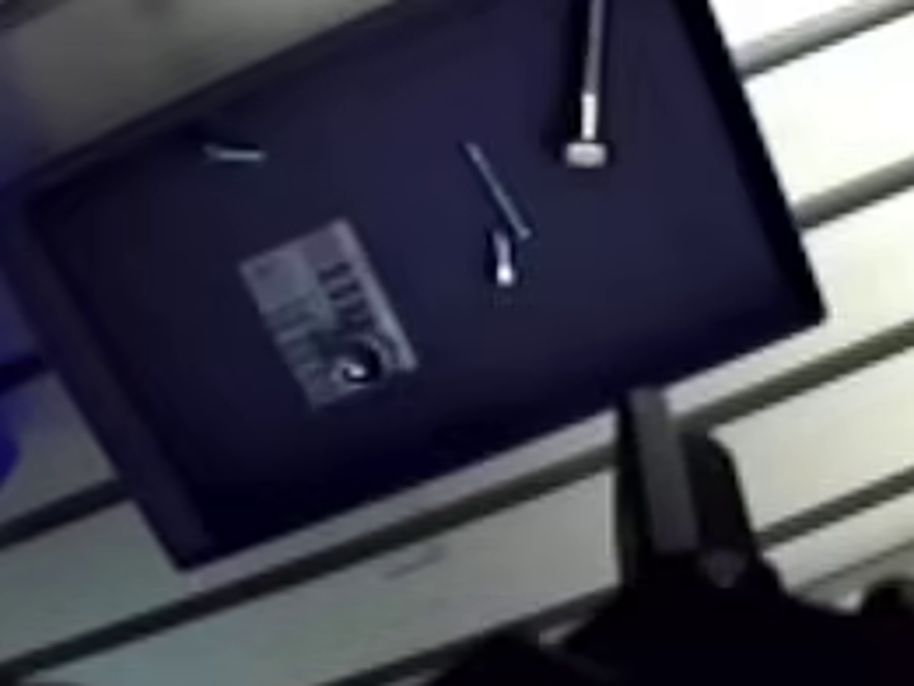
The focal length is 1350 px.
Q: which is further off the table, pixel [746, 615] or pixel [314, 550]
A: Pixel [746, 615].
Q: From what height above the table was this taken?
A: 373 millimeters.
